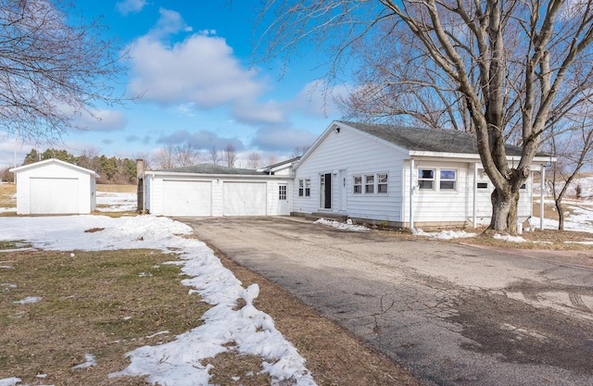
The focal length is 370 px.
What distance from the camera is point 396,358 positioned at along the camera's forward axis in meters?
3.19

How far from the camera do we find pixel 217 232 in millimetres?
12820

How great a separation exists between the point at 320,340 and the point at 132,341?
1.70 metres

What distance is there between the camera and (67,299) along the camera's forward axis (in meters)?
4.73

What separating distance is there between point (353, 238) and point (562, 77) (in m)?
7.42

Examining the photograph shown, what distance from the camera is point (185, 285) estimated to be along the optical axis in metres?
5.41

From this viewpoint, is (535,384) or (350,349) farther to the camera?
(350,349)

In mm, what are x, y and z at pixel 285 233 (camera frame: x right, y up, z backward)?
(-361, -1381, -12680)

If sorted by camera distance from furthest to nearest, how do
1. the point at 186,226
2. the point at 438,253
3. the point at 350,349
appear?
the point at 186,226 → the point at 438,253 → the point at 350,349

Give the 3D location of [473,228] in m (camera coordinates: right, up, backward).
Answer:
(6.58, -1.31, -13.89)

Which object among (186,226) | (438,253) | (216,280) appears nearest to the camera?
(216,280)

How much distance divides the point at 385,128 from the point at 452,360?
1507 centimetres

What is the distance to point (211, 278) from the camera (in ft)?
18.8

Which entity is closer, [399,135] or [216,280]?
[216,280]

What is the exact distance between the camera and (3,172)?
2569 inches

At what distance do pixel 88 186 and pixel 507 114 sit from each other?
950 inches

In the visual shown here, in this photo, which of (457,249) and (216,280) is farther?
(457,249)

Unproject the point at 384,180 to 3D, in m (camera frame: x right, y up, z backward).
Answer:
(3.39, 0.50, -14.48)

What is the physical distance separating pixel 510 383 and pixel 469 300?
2250 mm

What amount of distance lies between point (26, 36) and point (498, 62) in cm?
1083

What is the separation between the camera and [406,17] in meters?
9.69

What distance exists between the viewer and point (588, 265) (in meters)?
7.46

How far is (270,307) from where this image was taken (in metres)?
4.45
